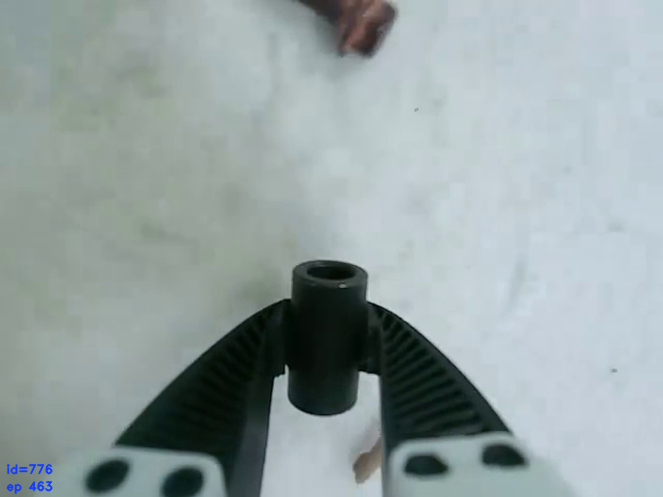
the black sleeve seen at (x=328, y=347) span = 41mm
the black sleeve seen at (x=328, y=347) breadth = 19mm
